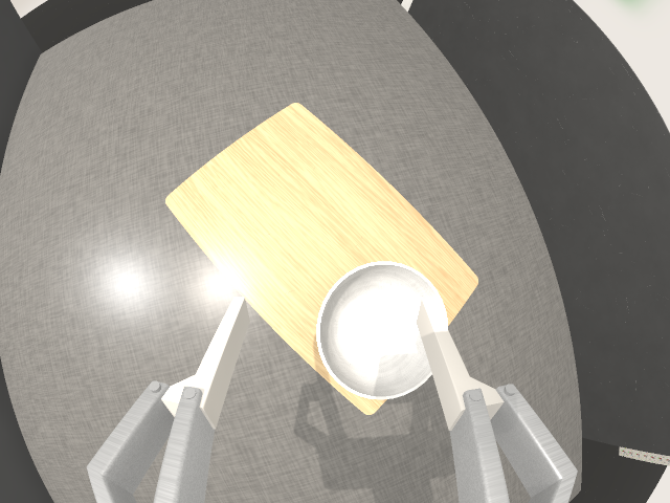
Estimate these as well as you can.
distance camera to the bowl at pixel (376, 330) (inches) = 12
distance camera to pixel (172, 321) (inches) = 11
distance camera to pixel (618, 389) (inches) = 14
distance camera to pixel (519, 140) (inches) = 21
